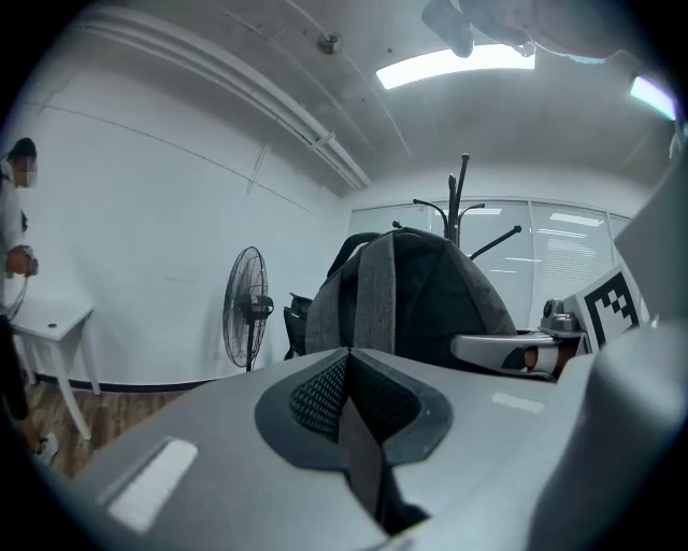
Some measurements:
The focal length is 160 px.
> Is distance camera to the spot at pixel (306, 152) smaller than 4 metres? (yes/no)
Yes.
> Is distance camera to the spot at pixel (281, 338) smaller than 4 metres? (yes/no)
Yes.
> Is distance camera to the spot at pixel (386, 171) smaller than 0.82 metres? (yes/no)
No.
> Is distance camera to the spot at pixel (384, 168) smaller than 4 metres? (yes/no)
Yes.
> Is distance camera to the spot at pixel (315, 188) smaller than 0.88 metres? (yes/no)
No.
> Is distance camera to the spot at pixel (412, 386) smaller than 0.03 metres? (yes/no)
No.
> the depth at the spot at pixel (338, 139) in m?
Around 1.81 metres.
